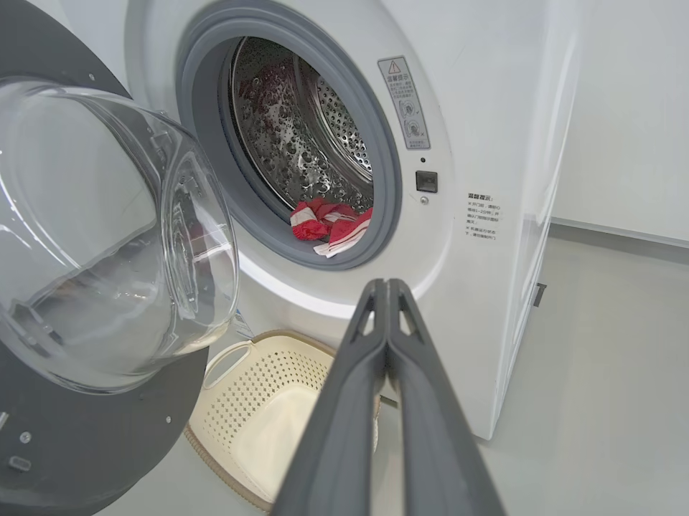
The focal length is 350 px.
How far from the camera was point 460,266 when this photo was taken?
13.71 inches

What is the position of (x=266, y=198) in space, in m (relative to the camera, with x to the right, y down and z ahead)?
(-0.119, -0.090, 0.556)

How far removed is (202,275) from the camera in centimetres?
32.6

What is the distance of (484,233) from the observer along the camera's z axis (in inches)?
12.39

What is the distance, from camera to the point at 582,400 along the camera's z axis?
0.548 m

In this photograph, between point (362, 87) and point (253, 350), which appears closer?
point (362, 87)

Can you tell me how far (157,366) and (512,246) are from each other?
0.338 meters

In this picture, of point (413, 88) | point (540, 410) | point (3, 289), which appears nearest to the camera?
point (3, 289)

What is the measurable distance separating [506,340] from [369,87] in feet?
0.983

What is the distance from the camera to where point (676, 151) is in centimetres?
63.6

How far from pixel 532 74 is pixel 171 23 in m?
0.337

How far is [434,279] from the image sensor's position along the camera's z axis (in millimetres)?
380

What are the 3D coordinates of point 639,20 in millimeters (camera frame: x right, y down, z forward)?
(513, -419, 580)

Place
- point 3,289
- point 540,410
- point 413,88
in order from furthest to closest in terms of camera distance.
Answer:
point 540,410, point 413,88, point 3,289

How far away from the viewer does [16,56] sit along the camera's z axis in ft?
0.886

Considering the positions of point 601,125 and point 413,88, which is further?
point 601,125

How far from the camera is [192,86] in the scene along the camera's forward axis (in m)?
0.416

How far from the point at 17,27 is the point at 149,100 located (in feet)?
0.568

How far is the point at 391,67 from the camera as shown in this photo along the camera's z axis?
0.297m

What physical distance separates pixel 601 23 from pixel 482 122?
59.3 cm

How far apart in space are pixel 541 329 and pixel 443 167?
21.18 inches

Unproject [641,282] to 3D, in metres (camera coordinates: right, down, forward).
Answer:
(0.678, 0.054, 0.736)

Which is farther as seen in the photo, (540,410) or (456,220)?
(540,410)
